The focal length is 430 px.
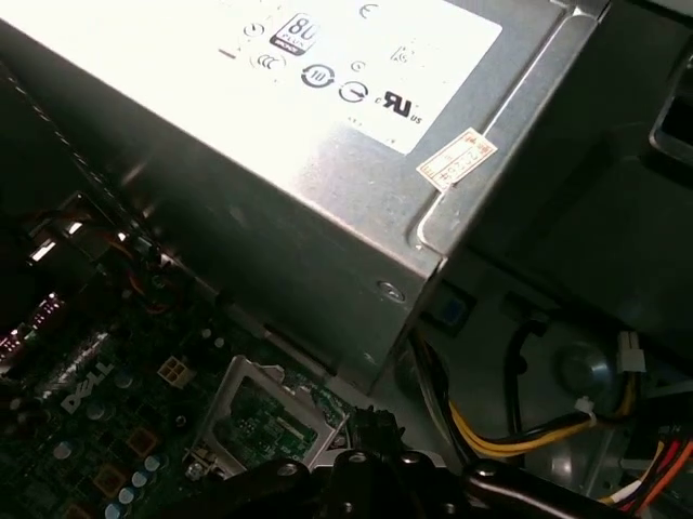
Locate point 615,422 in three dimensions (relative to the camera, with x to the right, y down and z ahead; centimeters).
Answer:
(11.1, 6.5, 17.5)

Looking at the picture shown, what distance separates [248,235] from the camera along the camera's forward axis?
4.37 inches

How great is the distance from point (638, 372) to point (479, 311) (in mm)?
77

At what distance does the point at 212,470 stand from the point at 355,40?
17.3 cm

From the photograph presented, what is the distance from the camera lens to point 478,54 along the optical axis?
0.293 ft

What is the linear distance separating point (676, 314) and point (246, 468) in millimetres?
195

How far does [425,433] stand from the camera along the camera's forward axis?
0.656ft

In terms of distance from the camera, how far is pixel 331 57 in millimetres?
88

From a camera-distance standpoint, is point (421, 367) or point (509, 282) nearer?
point (421, 367)

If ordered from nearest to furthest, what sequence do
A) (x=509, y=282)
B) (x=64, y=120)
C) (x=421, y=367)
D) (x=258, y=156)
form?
(x=258, y=156) < (x=64, y=120) < (x=421, y=367) < (x=509, y=282)

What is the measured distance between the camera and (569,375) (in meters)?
0.21

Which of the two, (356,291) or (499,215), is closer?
(356,291)

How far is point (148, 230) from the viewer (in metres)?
0.21

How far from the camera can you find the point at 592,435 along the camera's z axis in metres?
0.20

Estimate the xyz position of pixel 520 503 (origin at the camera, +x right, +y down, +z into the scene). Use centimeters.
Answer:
(3.7, 5.1, 9.0)

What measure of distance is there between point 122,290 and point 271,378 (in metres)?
0.09

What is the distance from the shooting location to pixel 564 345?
0.22 m

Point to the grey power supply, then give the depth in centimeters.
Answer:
(324,141), 8.0 centimeters
